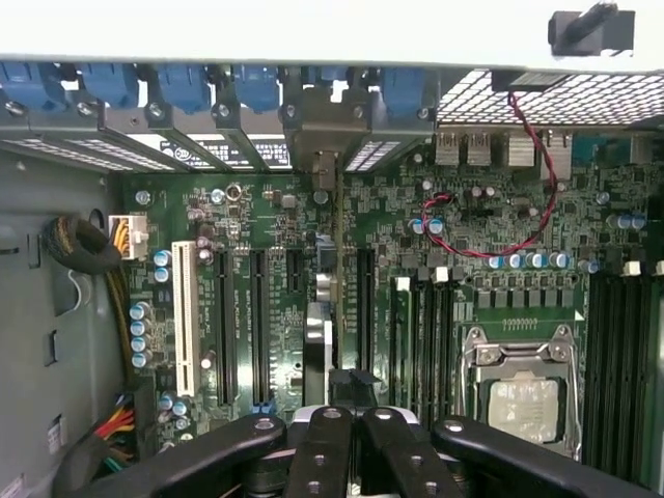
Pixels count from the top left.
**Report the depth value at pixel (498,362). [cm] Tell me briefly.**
The camera is 24.4 cm from pixel (498,362).

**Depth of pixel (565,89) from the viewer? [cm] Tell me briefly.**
Its depth is about 14.6 cm.

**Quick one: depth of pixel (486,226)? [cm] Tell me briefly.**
I'd say 24.2 cm.

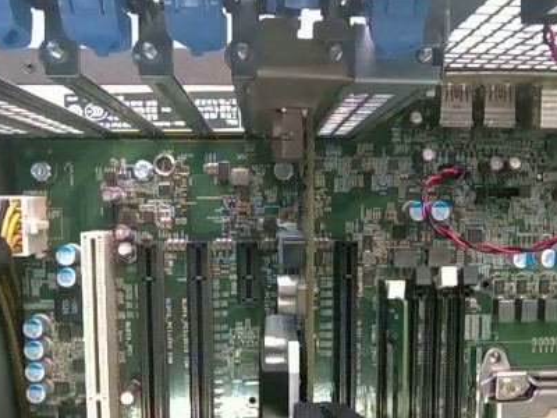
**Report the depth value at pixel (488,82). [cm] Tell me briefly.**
The camera is 21.2 cm from pixel (488,82).

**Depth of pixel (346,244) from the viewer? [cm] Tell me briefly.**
Its depth is about 23.3 cm.

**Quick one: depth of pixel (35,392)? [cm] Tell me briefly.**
I'd say 22.5 cm.

